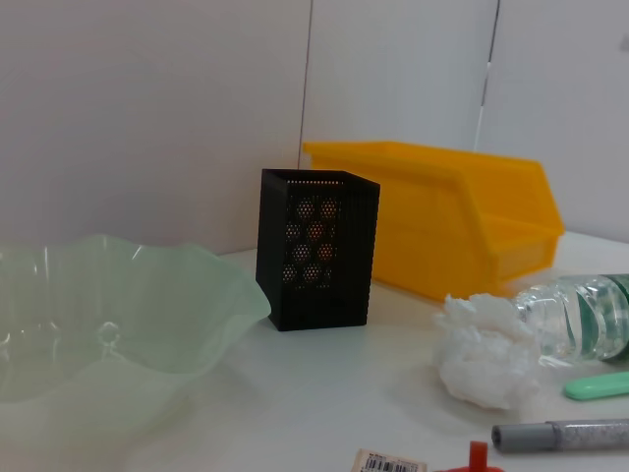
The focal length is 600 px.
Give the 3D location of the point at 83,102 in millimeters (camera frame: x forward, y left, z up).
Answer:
(458, 170, 103)

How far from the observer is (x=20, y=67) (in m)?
0.42

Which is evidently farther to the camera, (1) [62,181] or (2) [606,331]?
(1) [62,181]

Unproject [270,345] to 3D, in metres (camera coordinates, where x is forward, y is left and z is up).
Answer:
(0.404, 0.025, -0.073)

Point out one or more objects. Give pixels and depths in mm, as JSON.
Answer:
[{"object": "paper ball", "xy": [487, 353], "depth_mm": 330}, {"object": "trash can", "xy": [441, 225], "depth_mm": 488}, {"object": "bottle", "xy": [579, 316], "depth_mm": 392}, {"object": "plate", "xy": [109, 316], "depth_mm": 408}, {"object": "pen holder", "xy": [316, 252], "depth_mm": 421}]

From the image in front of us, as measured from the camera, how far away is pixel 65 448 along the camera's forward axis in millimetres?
278

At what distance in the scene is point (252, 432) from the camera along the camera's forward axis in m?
0.30

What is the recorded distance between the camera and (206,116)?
0.55m

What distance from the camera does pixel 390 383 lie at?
1.199 feet

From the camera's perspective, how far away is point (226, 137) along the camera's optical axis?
0.57 metres

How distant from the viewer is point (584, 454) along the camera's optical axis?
1.001ft

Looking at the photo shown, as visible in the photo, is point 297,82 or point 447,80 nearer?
point 297,82

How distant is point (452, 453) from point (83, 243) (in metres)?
0.28

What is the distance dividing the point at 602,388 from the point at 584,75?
0.60m

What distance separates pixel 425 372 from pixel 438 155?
0.978ft

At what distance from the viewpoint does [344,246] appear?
0.43 meters

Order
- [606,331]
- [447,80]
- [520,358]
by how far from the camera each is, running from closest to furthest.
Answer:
1. [520,358]
2. [606,331]
3. [447,80]

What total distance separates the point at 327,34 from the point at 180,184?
0.24 m
